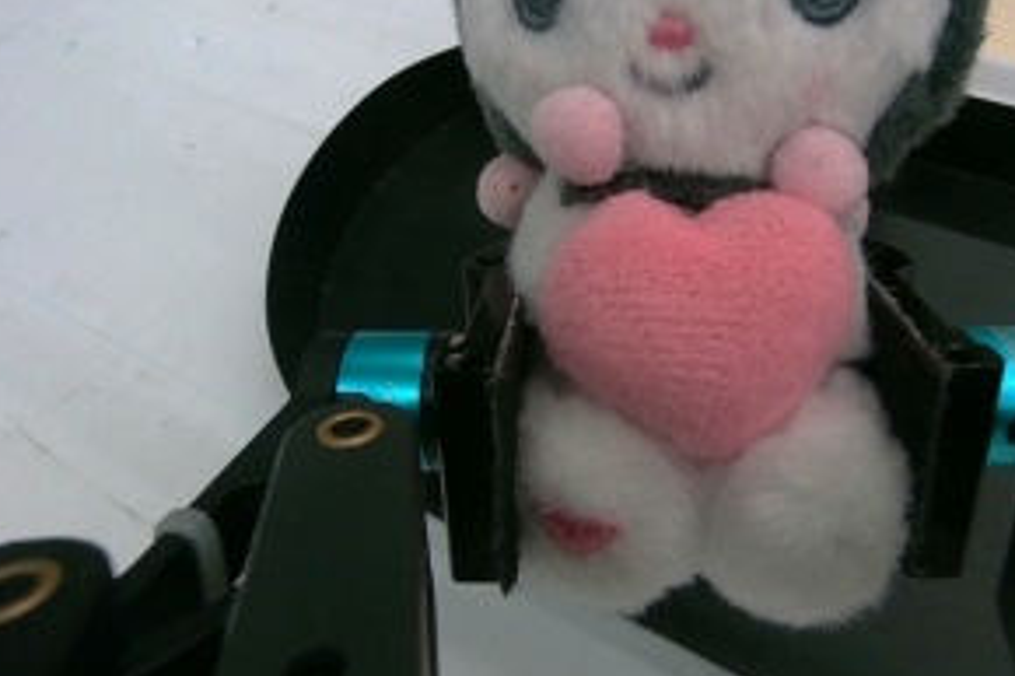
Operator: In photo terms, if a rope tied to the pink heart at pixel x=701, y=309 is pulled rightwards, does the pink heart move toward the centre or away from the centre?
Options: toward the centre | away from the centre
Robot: away from the centre
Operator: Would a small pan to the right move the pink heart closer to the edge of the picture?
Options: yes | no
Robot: no
